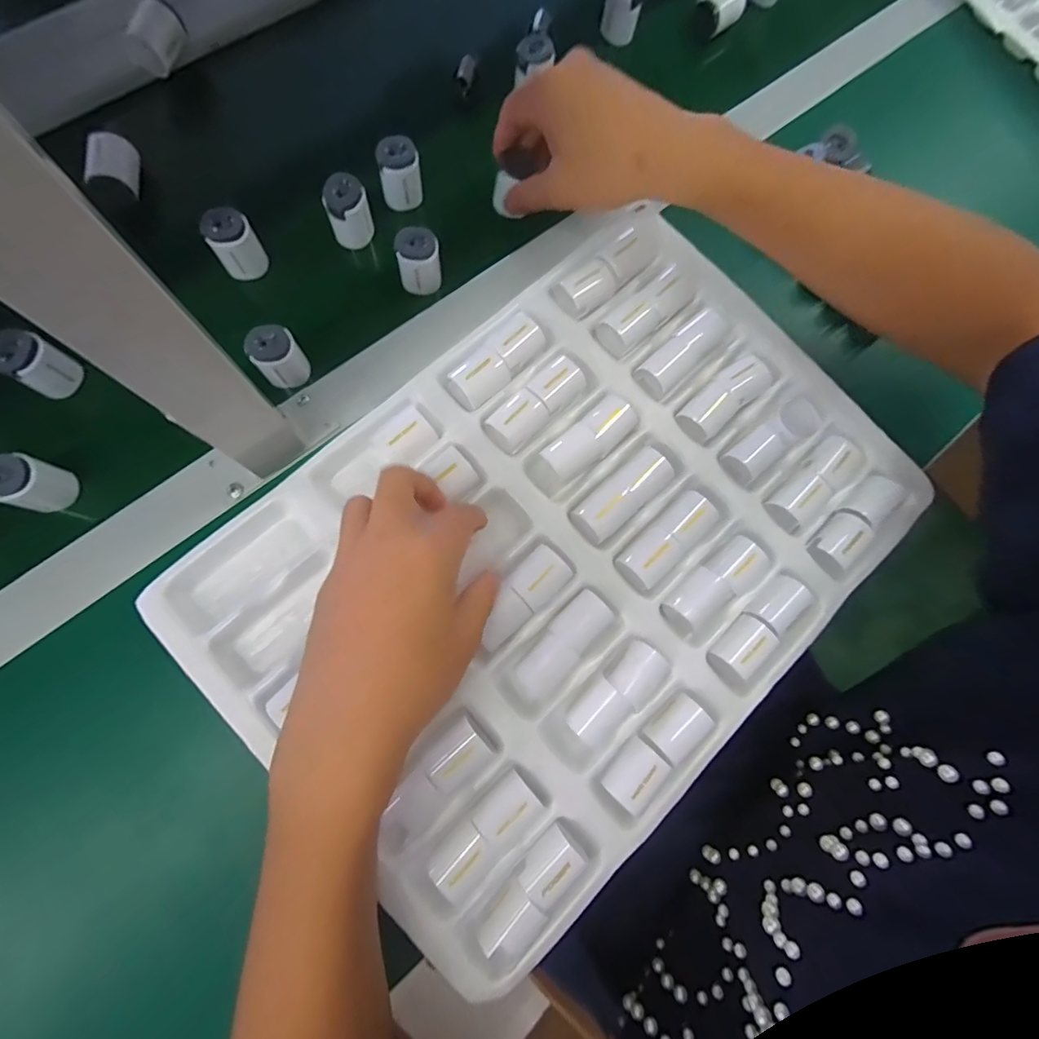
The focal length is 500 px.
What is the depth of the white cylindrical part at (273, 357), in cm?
34.2
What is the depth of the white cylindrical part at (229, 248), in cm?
36.1
